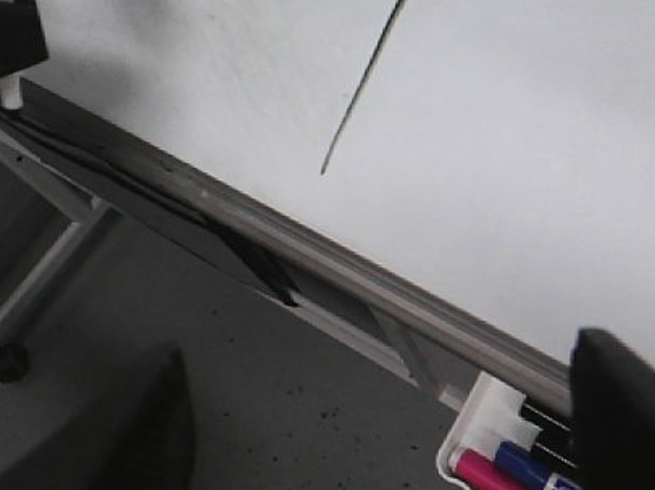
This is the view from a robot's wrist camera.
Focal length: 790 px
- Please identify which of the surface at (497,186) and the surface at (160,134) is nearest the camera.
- The surface at (497,186)
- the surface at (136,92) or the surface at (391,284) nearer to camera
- The surface at (391,284)
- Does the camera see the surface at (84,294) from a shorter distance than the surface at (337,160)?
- No
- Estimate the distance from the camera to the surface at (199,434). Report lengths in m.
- Approximately 1.267 m
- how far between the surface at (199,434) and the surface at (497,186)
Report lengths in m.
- Approximately 1.059 m
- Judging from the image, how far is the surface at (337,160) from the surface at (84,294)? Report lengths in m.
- Approximately 1.187 m
